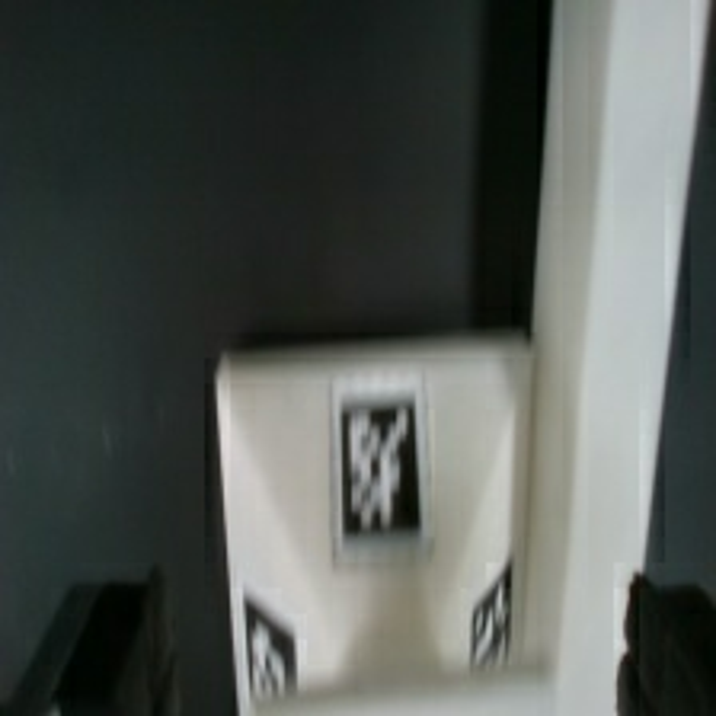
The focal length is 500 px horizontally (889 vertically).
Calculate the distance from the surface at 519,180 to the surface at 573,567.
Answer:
approximately 6.0 cm
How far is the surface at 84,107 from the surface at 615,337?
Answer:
approximately 13.4 cm
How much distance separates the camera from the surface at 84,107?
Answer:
approximately 12.9 cm
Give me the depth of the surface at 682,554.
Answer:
approximately 16.7 cm
